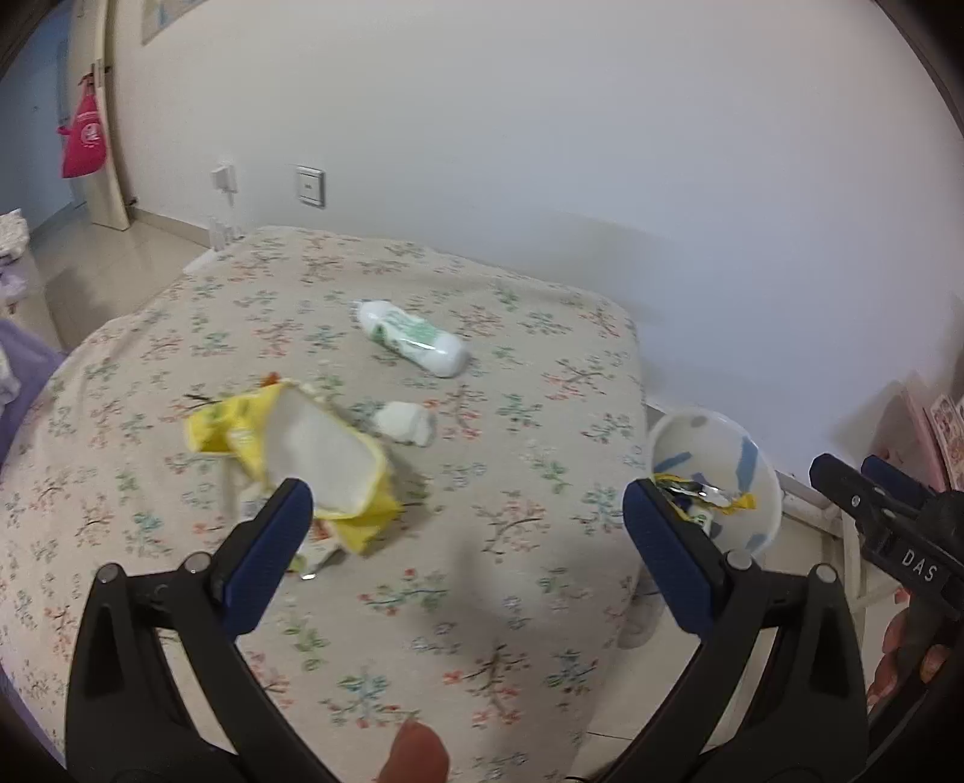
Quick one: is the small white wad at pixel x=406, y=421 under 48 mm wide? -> yes
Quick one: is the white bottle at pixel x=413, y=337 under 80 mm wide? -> yes
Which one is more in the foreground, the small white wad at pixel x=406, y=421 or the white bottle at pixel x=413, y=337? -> the small white wad
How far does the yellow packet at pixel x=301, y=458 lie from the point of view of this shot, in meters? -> 0.178 m
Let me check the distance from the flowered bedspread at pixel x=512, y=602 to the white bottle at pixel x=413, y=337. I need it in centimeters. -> 22.6 cm
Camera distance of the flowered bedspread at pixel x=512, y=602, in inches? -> 8.0 in
